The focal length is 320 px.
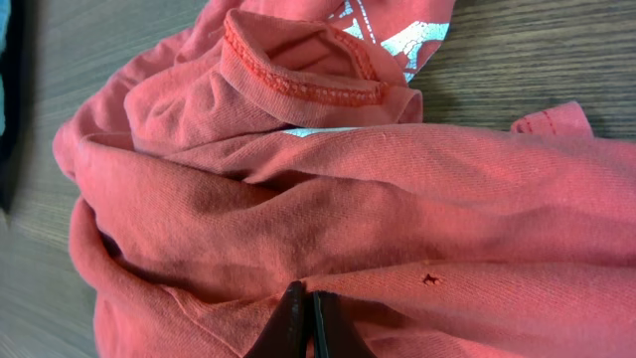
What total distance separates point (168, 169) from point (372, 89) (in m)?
0.077

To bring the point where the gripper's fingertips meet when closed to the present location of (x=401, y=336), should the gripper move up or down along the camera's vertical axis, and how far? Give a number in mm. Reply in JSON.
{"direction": "down", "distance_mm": 19}

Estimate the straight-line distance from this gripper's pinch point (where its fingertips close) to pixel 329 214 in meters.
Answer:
0.025

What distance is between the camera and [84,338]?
26.8 cm

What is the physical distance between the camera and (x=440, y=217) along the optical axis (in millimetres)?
101

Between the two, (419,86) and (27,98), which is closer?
(419,86)

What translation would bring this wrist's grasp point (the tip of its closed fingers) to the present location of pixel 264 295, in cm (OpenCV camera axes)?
(-1.7, 0.5, 1.4)

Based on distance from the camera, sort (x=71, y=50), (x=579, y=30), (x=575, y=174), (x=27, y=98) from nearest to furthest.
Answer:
(x=575, y=174)
(x=579, y=30)
(x=71, y=50)
(x=27, y=98)

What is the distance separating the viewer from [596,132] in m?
0.106

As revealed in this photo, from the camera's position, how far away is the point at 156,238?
114 mm

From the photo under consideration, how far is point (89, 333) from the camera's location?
0.264m

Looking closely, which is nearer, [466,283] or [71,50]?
[466,283]

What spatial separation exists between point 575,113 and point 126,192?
0.518 feet

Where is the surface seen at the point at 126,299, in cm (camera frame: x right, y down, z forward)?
(-6.9, 4.5, 11.7)

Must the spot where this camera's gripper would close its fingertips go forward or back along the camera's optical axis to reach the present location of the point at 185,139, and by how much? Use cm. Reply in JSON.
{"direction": "forward", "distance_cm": 2.1}

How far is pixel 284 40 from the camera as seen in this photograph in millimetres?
108

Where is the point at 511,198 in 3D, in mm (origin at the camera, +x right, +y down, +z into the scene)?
(56, 6, 91)

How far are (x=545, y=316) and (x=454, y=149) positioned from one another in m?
0.051

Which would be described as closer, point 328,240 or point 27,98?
point 328,240

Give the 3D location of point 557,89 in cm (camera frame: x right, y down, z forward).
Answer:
(8.5, -3.1, 11.1)

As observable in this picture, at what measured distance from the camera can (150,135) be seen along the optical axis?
123 mm

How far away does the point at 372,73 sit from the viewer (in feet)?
0.402

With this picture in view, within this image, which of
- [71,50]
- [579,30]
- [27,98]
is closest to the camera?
[579,30]

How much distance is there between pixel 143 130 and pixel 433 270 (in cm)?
11.6

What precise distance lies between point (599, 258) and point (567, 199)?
0.83 inches

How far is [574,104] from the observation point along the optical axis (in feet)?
0.342

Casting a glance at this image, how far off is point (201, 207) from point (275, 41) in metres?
0.060
